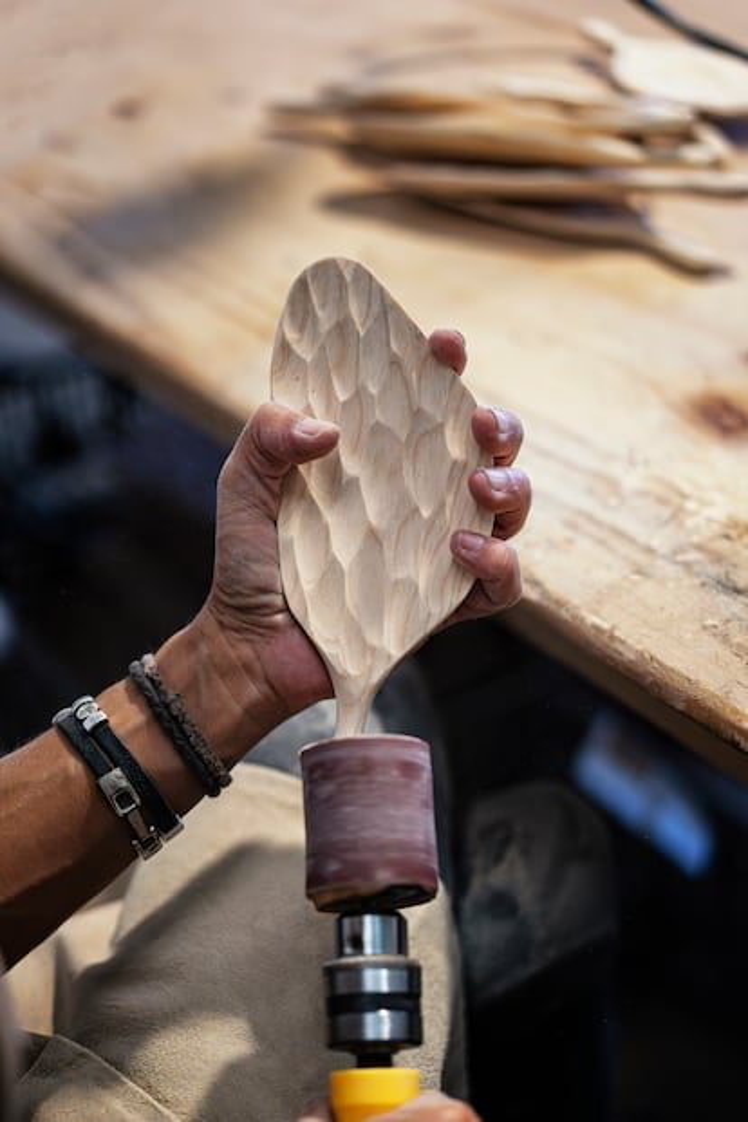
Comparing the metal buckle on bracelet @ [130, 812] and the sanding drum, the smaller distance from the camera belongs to the sanding drum.
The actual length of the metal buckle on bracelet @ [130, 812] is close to 42 mm.
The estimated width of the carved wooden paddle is 92 mm.
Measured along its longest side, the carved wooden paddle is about 212 mm.
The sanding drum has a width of 50 mm.
